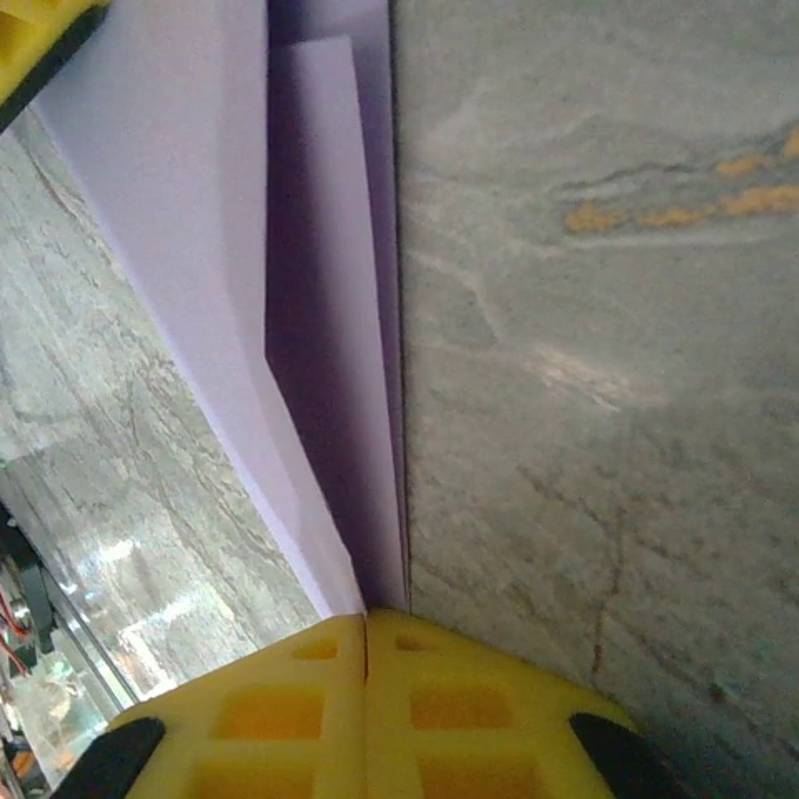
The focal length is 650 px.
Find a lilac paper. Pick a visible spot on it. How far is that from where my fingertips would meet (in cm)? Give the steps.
Where the fingertips would meet: at (367, 646), depth ~ 9.3 cm
Lilac paper: at (322, 320), depth ~ 8.1 cm
Ahead = object depth - fingertip depth = 8.1 - 9.3 = -1.2 cm
Right of the fingertips ~ -0.6 cm
Down from the fingertips ~ -4.5 cm
Distance = sqrt(ahead**2 + right**2 + down**2) = sqrt((-1.2)**2 + (-0.6)**2 + (-4.5)**2) = 4.7 cm
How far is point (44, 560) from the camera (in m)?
0.307
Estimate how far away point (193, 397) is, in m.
0.118
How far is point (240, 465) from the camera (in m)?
0.112
